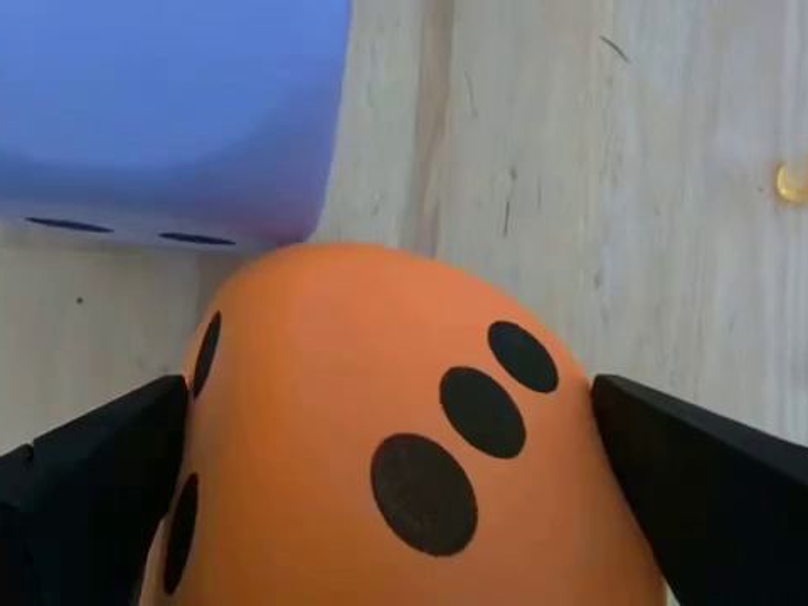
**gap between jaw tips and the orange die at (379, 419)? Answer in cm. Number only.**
3.0

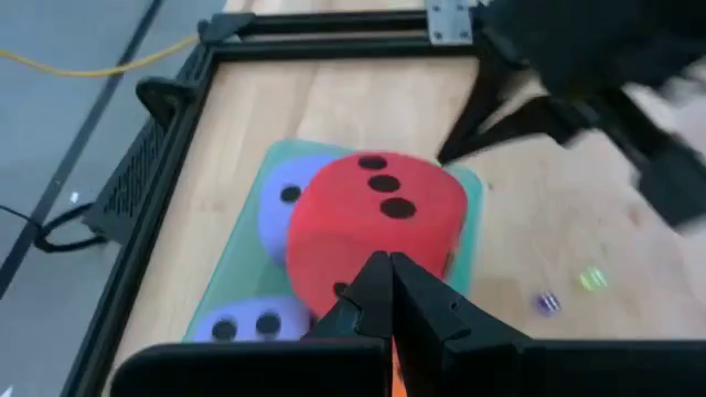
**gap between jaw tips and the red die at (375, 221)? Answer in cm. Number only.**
5.7

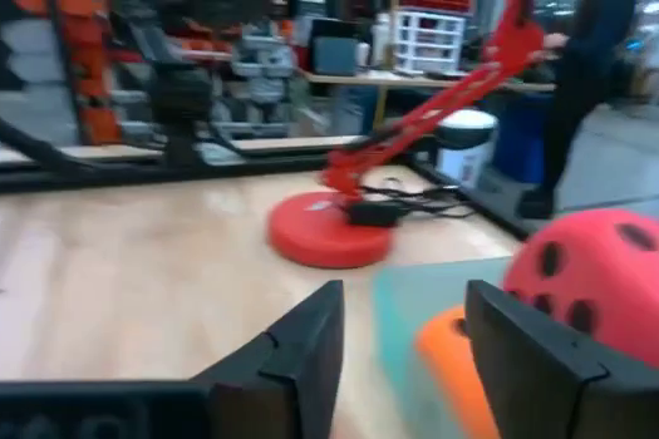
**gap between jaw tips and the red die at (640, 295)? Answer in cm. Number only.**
9.2

